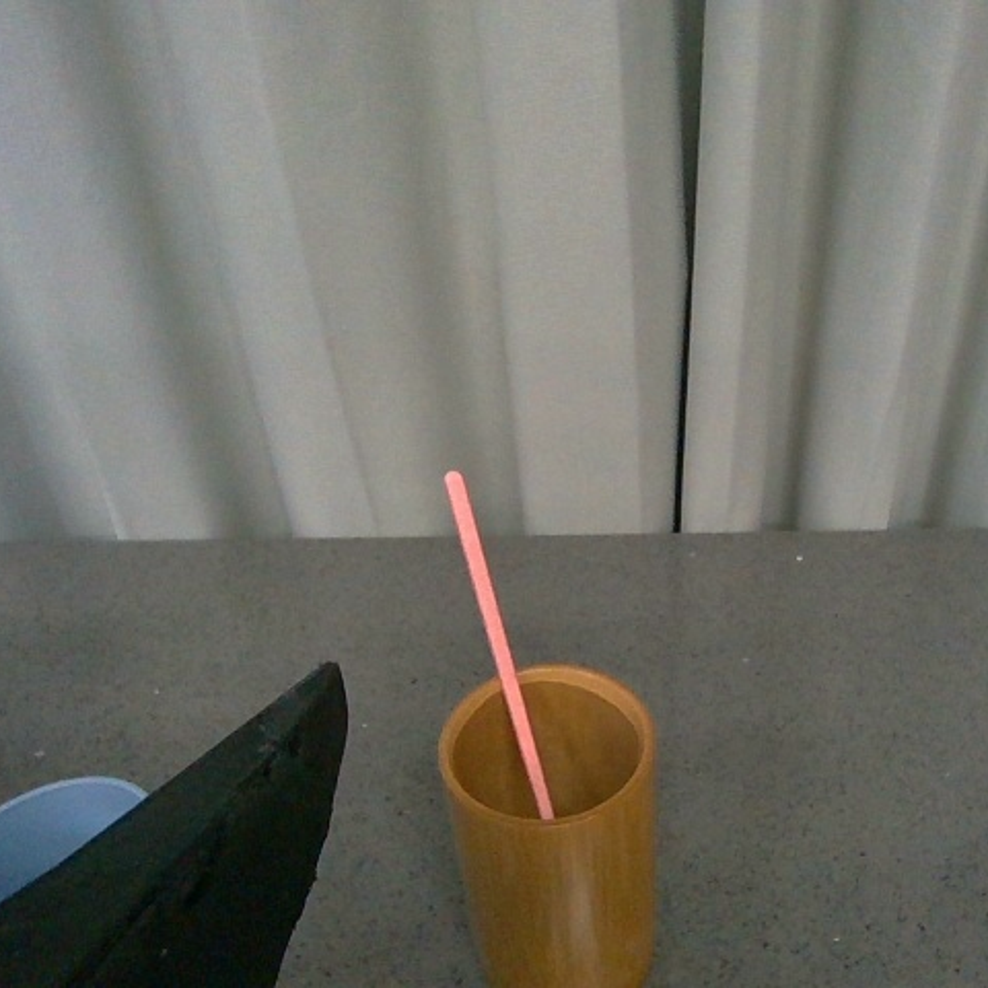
What left/right and up/down correction puts the blue cup @ x=17, y=842 dead ahead of the jaws?
Answer: Slide 9.0 inches to the left and 7.6 inches down.
How far does the hand have to reach forward to get level with the blue cup @ x=17, y=842?
Answer: About 4.9 inches.
